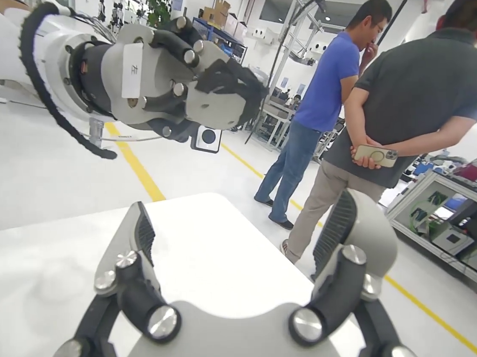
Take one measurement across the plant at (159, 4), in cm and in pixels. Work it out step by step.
True size ≈ 50.5 cm
Endpoints: (148, 6), (170, 4)
Apparent size = √((170 − 148)² + (6 − 4)²) = 22 px
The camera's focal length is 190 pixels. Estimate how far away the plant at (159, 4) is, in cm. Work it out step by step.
Depth = focal length × true size ÷ apparent size = 190 × 50.5 ÷ 22 = 436.1 cm
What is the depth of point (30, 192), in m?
1.12
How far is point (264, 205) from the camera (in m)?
2.05
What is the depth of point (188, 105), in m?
0.12
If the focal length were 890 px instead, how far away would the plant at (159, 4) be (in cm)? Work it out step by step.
Depth = focal length × true size ÷ apparent size = 890 × 50.5 ÷ 22 = 2043.0 cm
